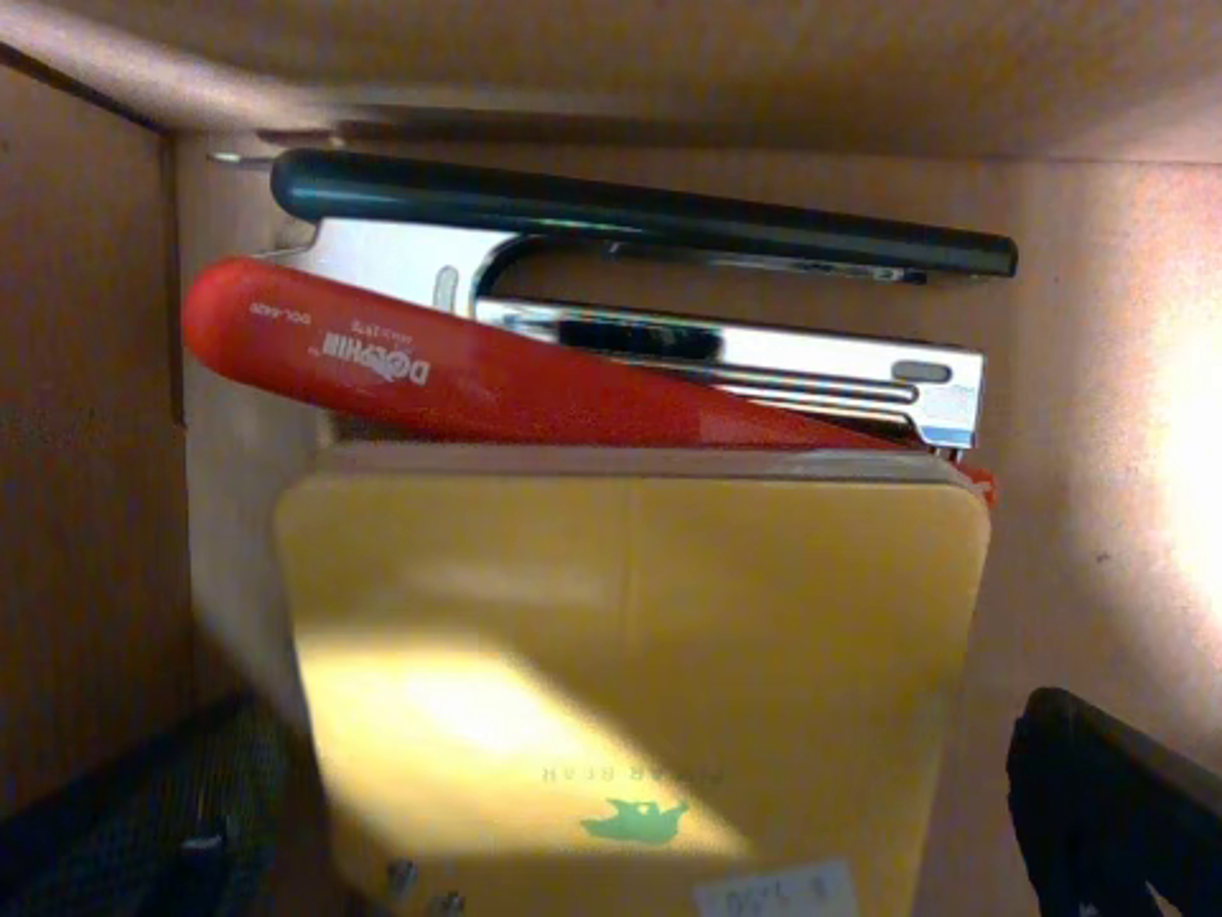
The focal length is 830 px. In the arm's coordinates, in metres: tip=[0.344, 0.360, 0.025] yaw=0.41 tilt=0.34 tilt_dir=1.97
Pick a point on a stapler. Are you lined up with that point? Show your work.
Stapler: pixel (428, 225)
Where the gripper would land: (632, 758)
Error right in the picture ≈ -0.025 m
Error up in the picture ≈ 0.062 m
Picture right, in the arm's axes = (cos(yaw), sin(yaw)) = (cos(0.41), sin(0.41)) = (0.917, 0.399)
Picture up, in the arm's axes = (-sin(yaw), cos(yaw)) = (-0.399, 0.917)
Move = error right · picture right + error up · picture up = -0.025 · (0.917, 0.399) + 0.062 · (-0.399, 0.917) = (-0.048, 0.047) m
Target = tip + move = (0.344, 0.360) + (-0.048, 0.047) = (0.296, 0.407) m
Distance to move = √((-0.048)² + 0.047²) = 0.067 m
Lined up (within 0.02 m)? 0.067 ≥ 0.02, so no
